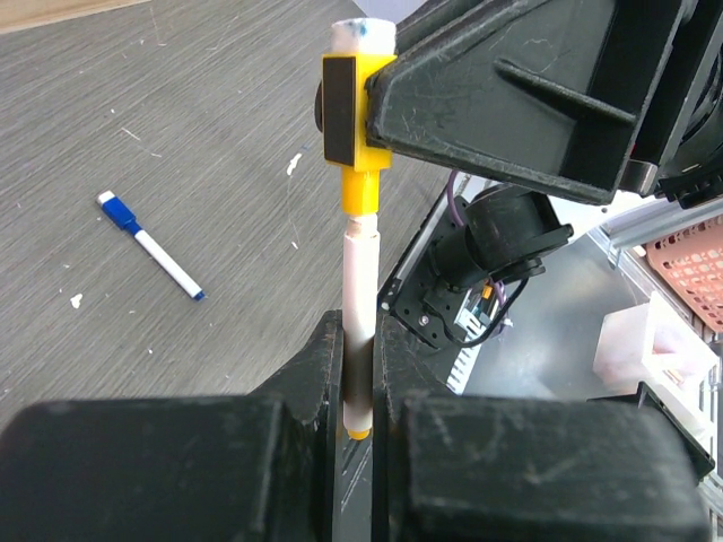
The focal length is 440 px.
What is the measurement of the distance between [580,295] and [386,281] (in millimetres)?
327

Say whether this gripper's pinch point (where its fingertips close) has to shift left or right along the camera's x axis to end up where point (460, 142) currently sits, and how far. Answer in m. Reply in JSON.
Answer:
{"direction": "right", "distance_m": 0.025}

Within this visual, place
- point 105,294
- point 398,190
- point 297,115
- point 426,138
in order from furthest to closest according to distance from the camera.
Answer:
point 398,190
point 297,115
point 105,294
point 426,138

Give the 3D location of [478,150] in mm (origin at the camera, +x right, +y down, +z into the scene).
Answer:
(29, -30, 108)

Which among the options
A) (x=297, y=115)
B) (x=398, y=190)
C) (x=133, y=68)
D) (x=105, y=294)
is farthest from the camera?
(x=398, y=190)

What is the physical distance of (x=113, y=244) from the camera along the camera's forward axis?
0.34m

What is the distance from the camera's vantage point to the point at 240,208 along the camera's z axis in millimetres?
409

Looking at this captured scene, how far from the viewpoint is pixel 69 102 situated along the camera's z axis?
0.36 m

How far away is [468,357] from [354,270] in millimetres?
405

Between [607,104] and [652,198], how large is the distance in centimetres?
67.7

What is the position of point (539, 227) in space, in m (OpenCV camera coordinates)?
(0.156, -0.040, 0.388)

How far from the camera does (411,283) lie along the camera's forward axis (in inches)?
18.48

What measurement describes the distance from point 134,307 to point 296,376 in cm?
29.3

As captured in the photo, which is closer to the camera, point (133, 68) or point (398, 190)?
point (133, 68)

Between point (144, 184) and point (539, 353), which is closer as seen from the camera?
point (144, 184)

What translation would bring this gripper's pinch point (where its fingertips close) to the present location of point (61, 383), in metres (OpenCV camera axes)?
(-0.202, 0.058, 0.148)

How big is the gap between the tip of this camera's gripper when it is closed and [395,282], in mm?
322

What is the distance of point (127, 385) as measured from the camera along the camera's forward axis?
0.32 metres

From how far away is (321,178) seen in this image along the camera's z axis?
468 millimetres

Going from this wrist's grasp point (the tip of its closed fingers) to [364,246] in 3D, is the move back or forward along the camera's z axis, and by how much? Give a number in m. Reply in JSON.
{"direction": "back", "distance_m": 0.042}

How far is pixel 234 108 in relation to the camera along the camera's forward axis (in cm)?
44.2

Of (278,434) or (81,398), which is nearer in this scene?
(278,434)

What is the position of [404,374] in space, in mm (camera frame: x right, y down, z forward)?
(9, 21, 93)

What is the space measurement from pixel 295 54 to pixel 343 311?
474mm

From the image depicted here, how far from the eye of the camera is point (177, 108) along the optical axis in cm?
41.0

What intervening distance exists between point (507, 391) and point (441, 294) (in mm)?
138

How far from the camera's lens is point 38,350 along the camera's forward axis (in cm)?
29.8
